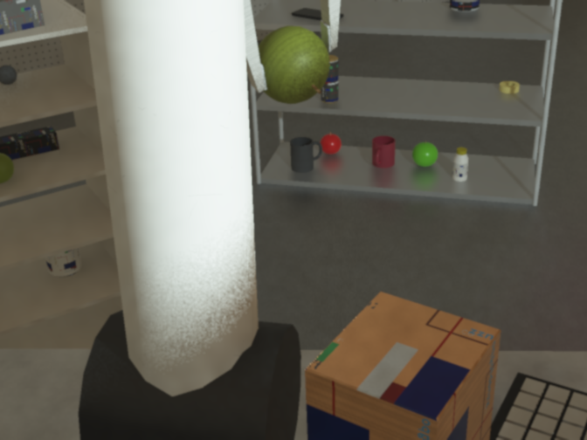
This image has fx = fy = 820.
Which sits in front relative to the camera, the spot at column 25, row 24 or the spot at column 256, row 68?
The spot at column 256, row 68.
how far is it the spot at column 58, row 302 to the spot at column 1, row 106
0.44 m.
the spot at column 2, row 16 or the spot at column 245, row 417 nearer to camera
The spot at column 245, row 417.
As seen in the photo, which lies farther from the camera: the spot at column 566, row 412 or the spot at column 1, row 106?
The spot at column 1, row 106.
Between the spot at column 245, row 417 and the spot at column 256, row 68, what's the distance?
0.31 m.
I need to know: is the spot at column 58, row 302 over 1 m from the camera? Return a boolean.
True
